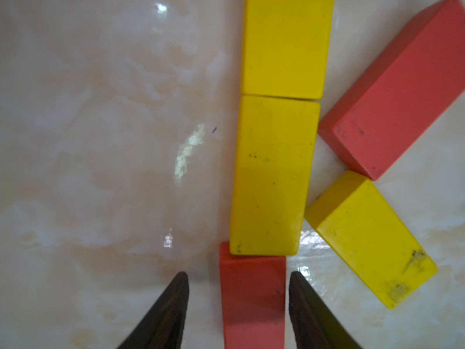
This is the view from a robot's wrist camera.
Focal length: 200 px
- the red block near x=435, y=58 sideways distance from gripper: Right by 7 centimetres.
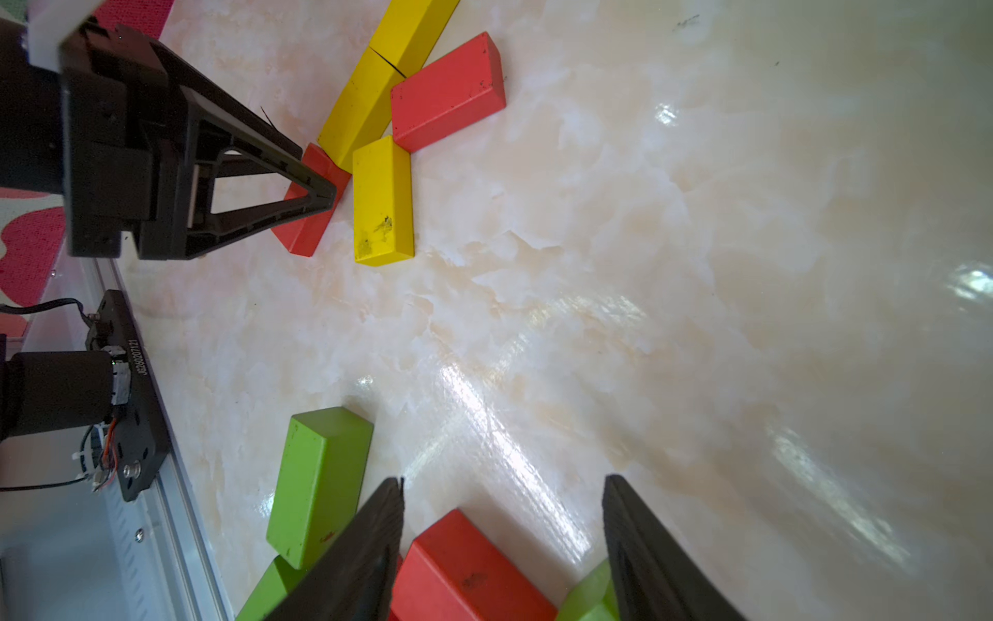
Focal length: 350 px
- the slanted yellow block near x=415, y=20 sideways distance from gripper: Left by 5 centimetres.
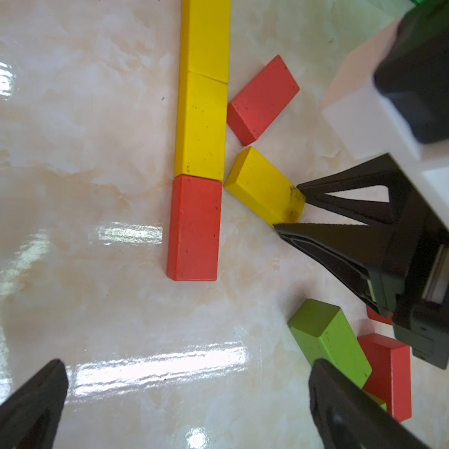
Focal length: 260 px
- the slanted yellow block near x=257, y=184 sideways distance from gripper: Right by 5 centimetres.
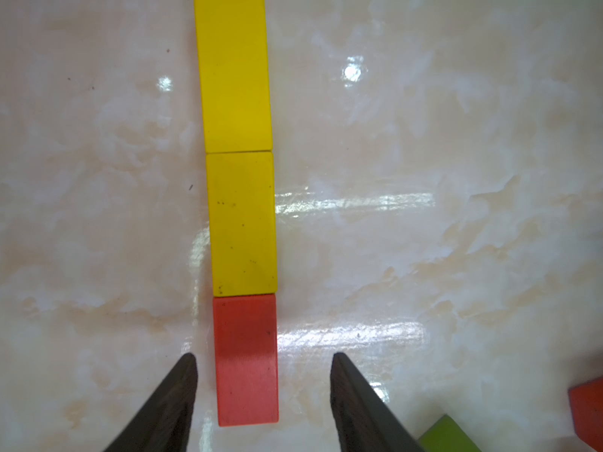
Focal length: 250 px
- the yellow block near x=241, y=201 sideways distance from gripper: Left by 1 centimetre.
